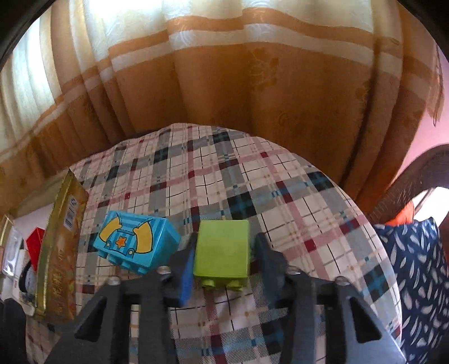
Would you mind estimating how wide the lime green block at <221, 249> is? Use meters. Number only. 0.033
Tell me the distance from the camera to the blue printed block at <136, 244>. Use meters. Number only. 0.104
